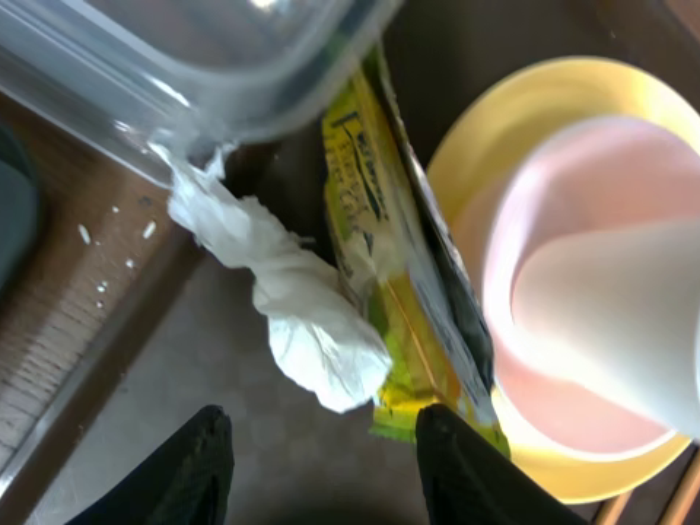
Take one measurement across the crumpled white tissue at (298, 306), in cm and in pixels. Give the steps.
Actual span ≈ 9.1 cm
Opposite edges: (201, 170), (366, 401)
Span in the image = sqrt((366 - 201)^2 + (401 - 170)^2) = 284 px
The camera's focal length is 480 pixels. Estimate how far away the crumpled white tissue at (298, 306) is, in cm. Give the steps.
Distance from the camera = focal length * actual span / span in the image = 480 * 9.1 / 284 = 15.4 cm
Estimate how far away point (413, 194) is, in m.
0.138
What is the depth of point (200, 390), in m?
0.171
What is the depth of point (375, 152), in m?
0.141
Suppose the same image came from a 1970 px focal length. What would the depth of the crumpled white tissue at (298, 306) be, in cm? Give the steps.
Distance from the camera = focal length * actual span / span in the image = 1970 * 9.1 / 284 = 63.1 cm
